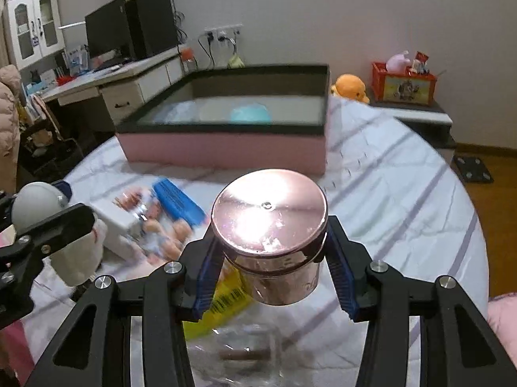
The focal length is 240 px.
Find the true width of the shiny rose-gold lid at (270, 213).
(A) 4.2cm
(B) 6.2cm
(A)
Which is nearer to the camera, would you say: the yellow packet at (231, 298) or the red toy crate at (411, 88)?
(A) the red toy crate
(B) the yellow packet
(B)
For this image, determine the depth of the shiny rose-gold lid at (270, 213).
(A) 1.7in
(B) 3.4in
(B)
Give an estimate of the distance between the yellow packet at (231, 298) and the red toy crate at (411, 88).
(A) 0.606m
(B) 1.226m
(B)
